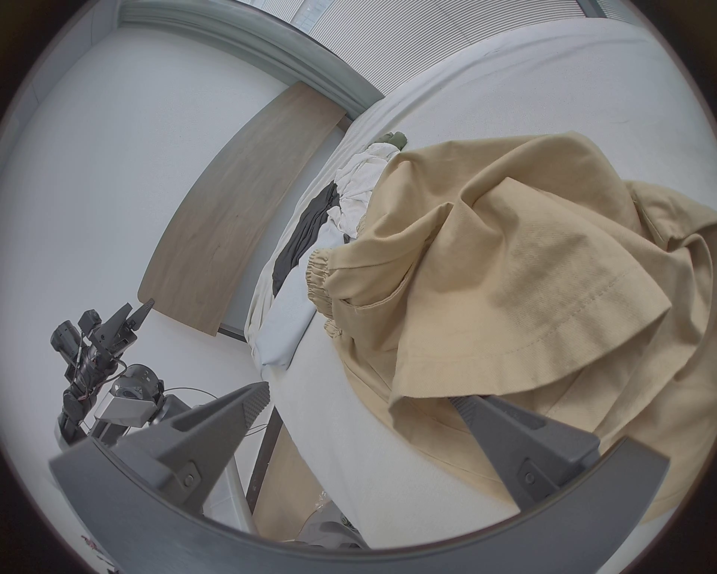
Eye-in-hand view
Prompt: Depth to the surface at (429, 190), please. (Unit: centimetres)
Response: 14.3 centimetres.

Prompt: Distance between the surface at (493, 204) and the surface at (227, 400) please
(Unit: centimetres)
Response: Around 15.5 centimetres.

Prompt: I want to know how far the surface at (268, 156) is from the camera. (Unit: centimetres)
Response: Depth: 79.0 centimetres.

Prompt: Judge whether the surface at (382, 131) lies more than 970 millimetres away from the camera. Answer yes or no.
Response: no

